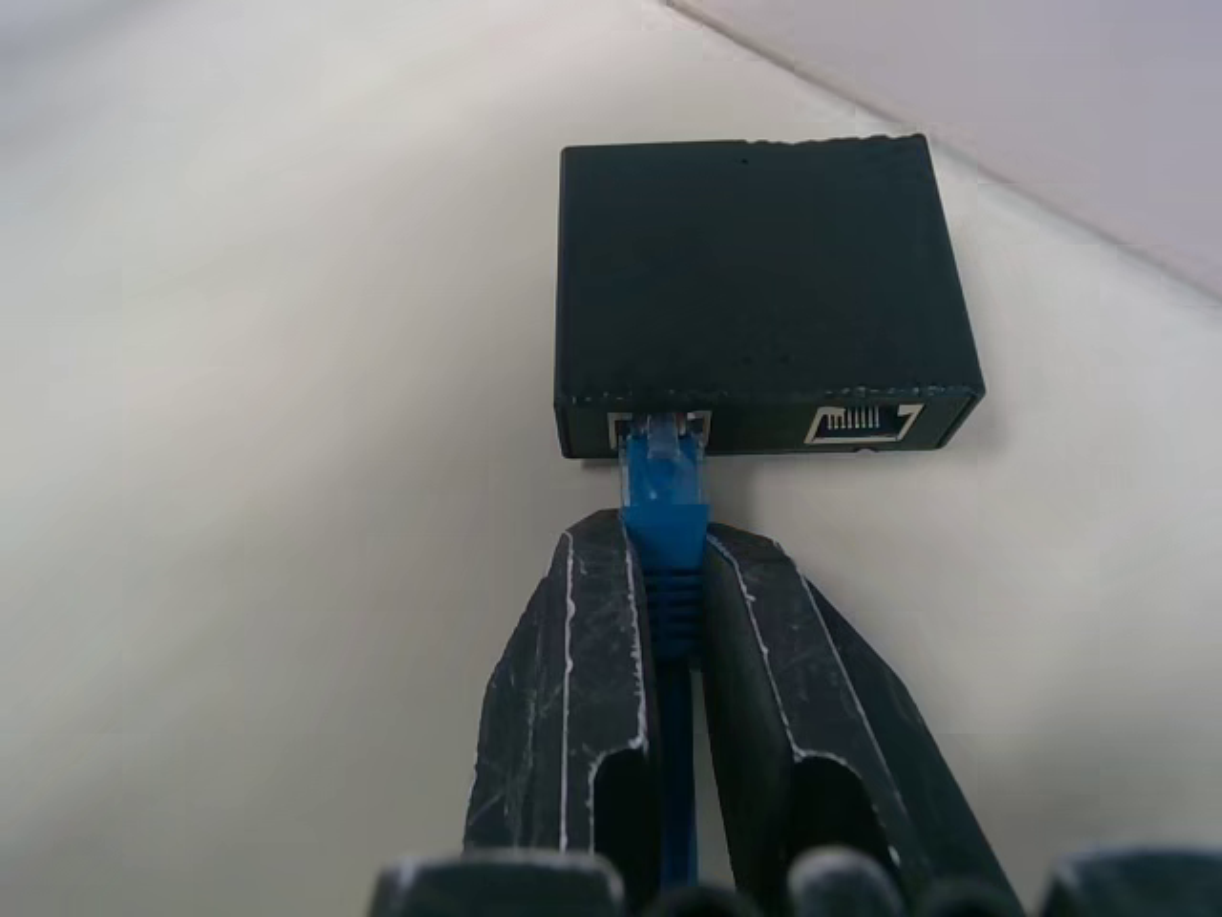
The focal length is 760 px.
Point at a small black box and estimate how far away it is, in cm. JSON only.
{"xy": [766, 287], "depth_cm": 10.5}
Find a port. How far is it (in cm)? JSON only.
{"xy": [867, 425], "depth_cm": 10.5}
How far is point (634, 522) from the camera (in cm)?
8.8
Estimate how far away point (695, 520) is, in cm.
8.8
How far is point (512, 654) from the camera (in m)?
0.070
